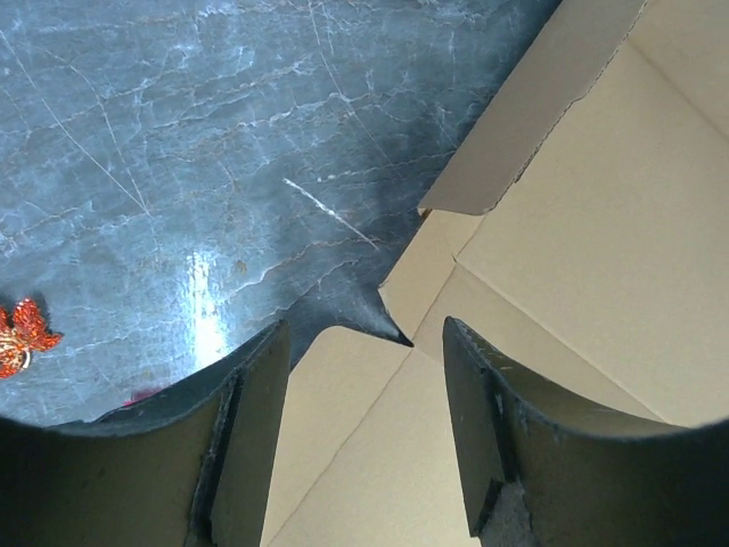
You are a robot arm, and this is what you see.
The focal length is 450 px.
Prompt: Which side of centre, right or left, is the only one the part of the cardboard at (588,267) is absent from?
Response: Left.

Prompt: In the camera view, is neither 'the gripper is left of the flower toy at (26,336)' nor 'the flower toy at (26,336) is right of the gripper' false?
Response: No.

